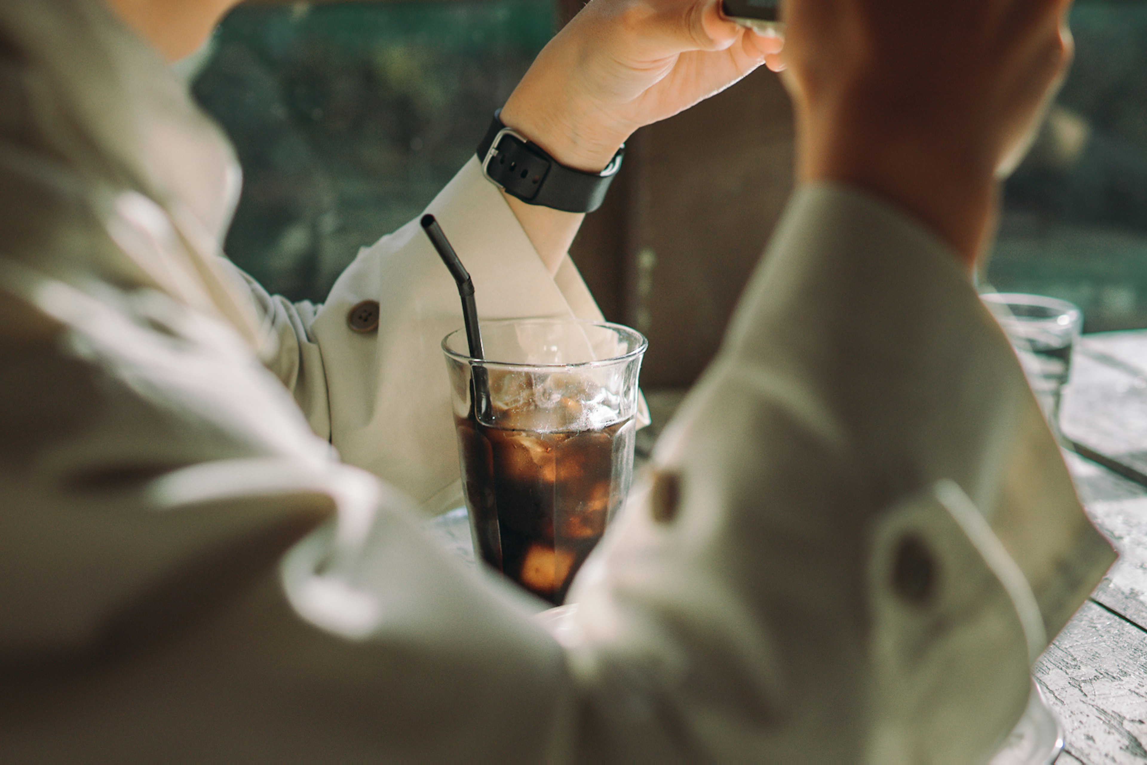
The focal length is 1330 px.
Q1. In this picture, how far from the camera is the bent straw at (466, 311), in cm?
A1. 56.4 cm

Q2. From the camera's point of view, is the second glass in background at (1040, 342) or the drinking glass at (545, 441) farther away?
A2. the second glass in background

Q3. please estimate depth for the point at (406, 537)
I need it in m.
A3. 0.363 m

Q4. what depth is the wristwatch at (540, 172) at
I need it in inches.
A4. 24.7 in

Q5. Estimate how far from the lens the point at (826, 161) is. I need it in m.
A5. 0.381 m

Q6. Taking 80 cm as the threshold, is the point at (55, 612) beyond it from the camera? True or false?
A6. false

